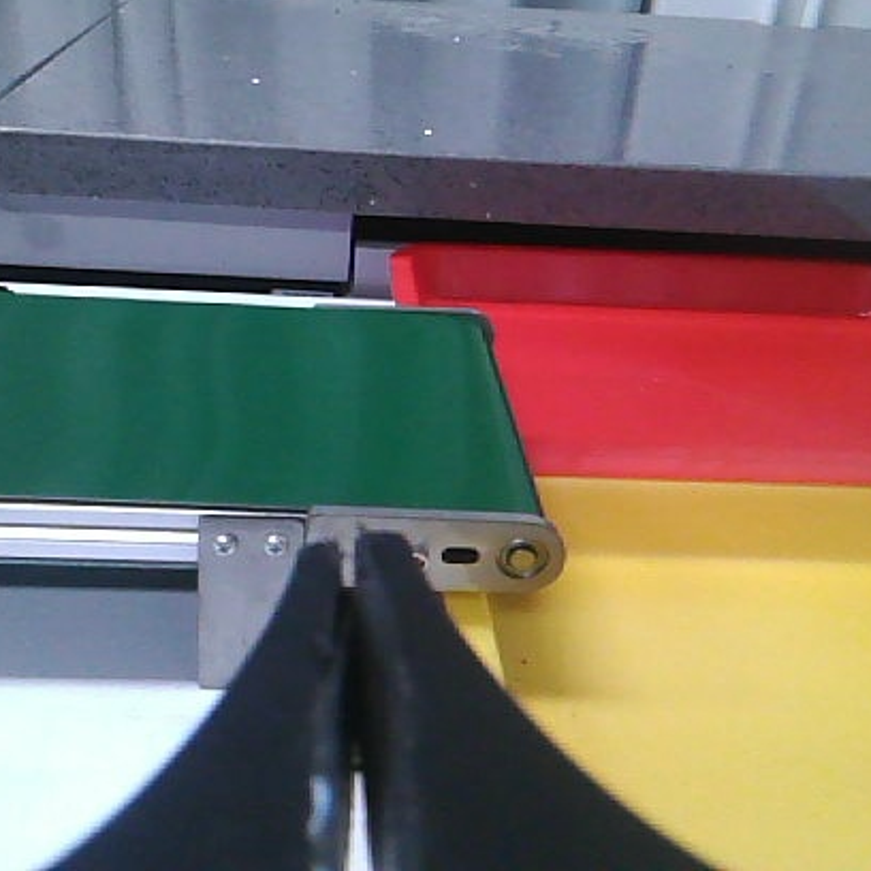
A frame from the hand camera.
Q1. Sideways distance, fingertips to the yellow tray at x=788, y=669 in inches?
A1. 5.9 inches right

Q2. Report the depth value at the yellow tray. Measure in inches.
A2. About 14.4 inches

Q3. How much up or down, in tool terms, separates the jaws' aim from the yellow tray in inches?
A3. 6.6 inches down

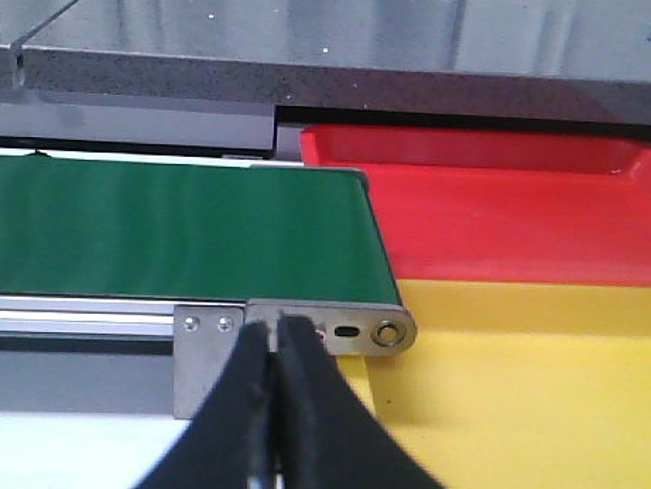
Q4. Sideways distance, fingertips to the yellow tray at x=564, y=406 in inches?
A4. 5.9 inches right

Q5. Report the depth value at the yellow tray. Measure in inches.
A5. About 14.4 inches

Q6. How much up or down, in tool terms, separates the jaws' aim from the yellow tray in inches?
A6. 6.6 inches down

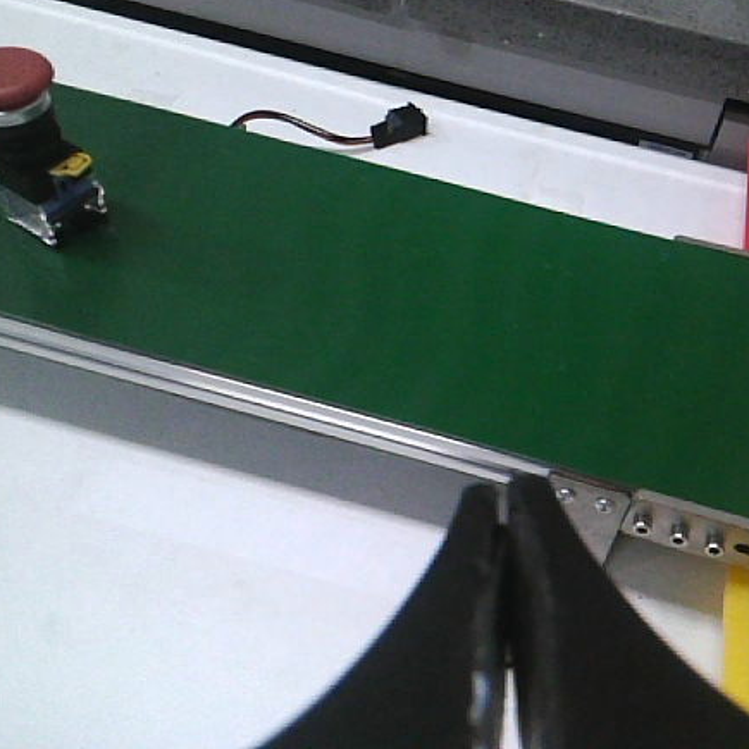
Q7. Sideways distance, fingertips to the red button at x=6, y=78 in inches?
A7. 7.5 inches left

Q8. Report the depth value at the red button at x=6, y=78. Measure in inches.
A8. About 12.7 inches

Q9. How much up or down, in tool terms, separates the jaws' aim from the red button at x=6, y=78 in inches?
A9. 1.6 inches up

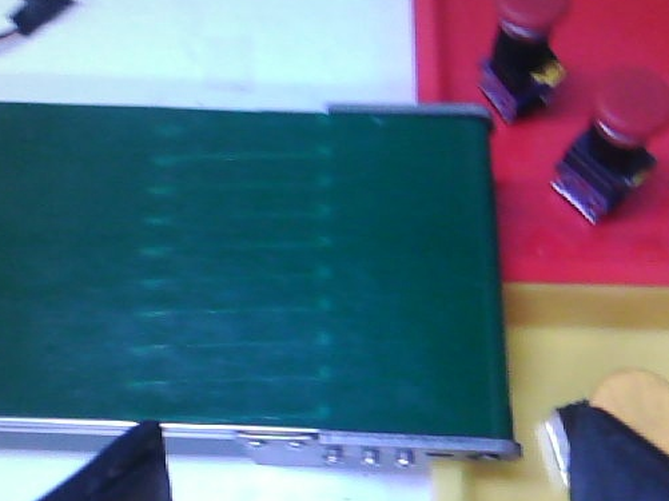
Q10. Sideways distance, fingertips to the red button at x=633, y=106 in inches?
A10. 4.8 inches right

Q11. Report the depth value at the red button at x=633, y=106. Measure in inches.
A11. About 12.1 inches

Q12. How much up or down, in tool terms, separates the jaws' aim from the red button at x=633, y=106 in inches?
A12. 1.6 inches up

